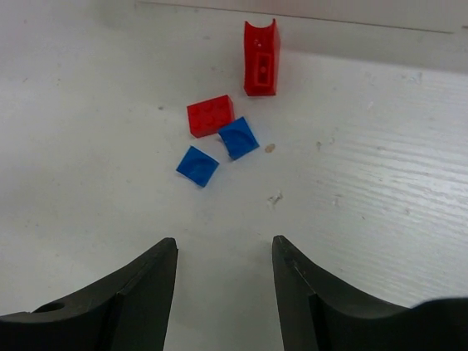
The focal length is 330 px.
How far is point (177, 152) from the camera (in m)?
0.185
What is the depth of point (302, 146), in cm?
16.7
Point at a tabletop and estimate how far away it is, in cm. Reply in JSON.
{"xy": [400, 191], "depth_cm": 15.2}
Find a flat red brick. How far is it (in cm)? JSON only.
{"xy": [211, 114], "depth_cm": 17.3}
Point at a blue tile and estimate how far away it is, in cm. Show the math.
Position in the image: (197, 165)
Endpoints: (182, 157), (211, 175)
Apparent span = √((211 − 182)² + (175 − 157)²) = 34 px
Physical span ≈ 1.8 cm
Depth = focal length × physical span / apparent span = 330 × 1.8 / 34 = 17.5 cm
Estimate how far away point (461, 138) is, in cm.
14.7
